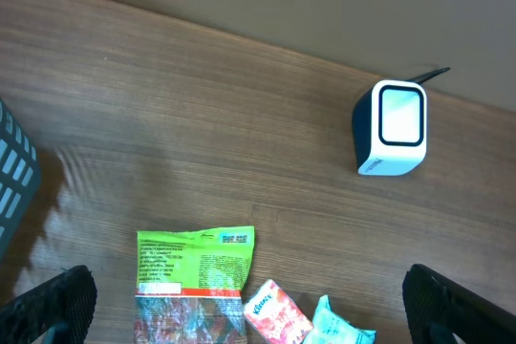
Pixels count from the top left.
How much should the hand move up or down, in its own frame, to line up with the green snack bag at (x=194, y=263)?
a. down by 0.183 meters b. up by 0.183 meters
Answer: a
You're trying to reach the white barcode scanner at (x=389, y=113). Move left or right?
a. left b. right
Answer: b
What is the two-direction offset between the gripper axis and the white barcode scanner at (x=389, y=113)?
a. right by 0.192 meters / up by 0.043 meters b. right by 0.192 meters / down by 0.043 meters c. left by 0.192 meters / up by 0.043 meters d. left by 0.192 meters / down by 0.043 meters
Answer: b
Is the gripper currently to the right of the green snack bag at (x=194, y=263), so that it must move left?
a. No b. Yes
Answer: b
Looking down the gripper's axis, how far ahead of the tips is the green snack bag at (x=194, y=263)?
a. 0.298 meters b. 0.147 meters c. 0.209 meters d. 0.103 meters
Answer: c
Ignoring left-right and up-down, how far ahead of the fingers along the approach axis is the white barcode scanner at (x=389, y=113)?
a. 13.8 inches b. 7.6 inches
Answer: a
